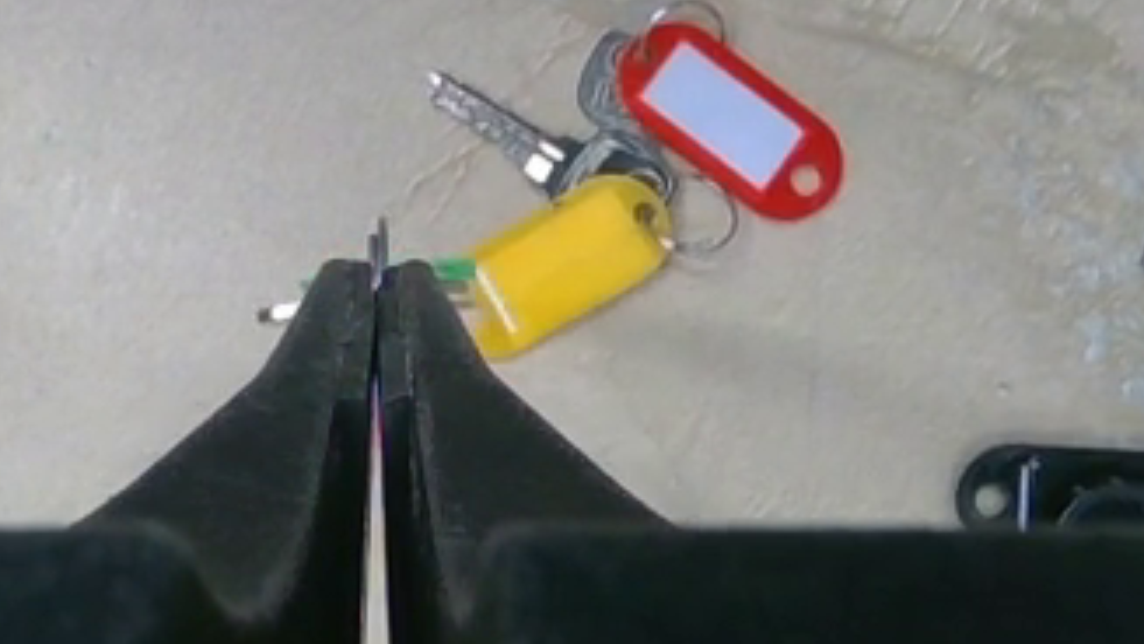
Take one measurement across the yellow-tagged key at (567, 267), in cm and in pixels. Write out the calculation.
True size: about 2.1 cm
Endpoints: (535, 215), (594, 310)
Size in pixels = sqrt((594 - 535)^2 + (310 - 215)^2) = 112 px
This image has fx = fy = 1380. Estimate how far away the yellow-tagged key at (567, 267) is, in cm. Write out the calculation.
Depth = focal length * true size / size in pixels = 1380 * 2.1 / 112 = 25.9 cm
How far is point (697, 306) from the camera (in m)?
0.268
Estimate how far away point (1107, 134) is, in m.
0.264
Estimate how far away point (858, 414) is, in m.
0.263
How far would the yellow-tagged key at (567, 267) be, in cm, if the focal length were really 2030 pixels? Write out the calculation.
Depth = focal length * true size / size in pixels = 2030 * 2.1 / 112 = 38.1 cm
